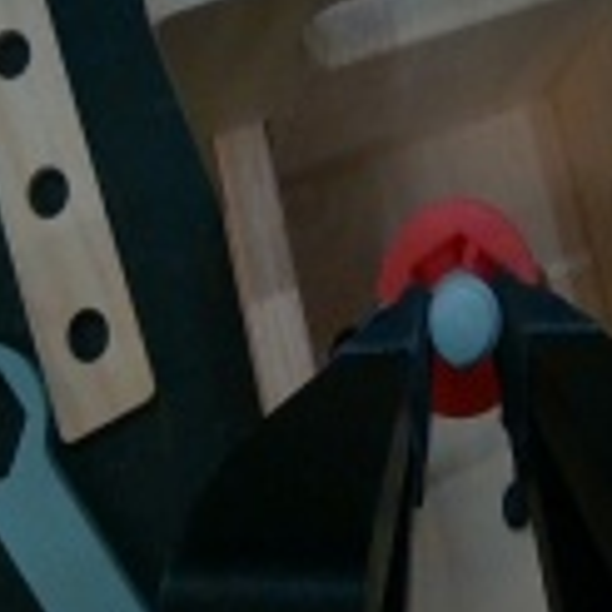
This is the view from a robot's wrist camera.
Query: Distance of the spot at pixel x=181, y=440 from the lens (centimetres)? Round it.
Result: 25
Query: distance from camera to the spot at pixel x=465, y=559 (centimetres)? Round it.
Result: 24
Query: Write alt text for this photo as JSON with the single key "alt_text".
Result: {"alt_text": "Dark gripper fingers around a pale blue rounded piece above a red round piece in a wooden box, with a holed wooden strip and a blue-grey wrench to the left."}
Query: Range to the spot at pixel x=27, y=435 (centimetres)? Round it.
Result: 24
Query: What distance separates the grey wrench at x=12, y=460 from the camera (centimetres)? Round it.
Result: 25
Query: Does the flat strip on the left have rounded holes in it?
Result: Yes, the strip on the left has rounded holes in it.
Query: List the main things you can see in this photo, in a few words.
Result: Gripper fingers, pale blue rounded piece, red round piece, wooden box, holed wooden strip, blue-grey wrench
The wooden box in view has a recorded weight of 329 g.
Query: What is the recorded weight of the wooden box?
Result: The wooden box's recorded weight is 329 g.
